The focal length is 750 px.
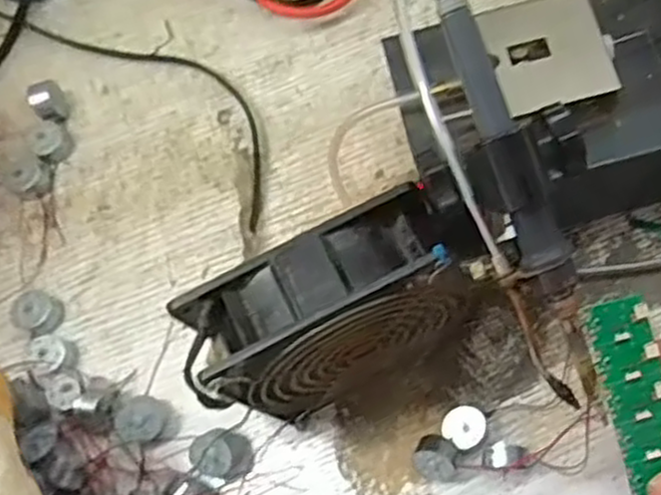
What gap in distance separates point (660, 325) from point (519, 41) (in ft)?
0.574

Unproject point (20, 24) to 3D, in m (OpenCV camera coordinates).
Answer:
(-0.195, -0.145, 0.577)

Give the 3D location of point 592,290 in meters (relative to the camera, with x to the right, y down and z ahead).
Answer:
(0.152, 0.025, 0.413)

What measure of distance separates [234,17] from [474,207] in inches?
12.03

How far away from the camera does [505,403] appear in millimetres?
399

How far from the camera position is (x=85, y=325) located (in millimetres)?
485

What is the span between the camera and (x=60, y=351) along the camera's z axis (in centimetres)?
46.9

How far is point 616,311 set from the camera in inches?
13.47

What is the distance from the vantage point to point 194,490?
16.40 inches

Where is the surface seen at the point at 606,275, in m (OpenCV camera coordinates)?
(0.160, 0.016, 0.412)

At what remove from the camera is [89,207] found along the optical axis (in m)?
0.520

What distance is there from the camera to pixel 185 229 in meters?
0.497

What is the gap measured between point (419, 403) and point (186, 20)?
12.29 inches

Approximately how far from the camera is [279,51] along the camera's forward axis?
0.530 m

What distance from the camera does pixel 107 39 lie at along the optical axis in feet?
1.852
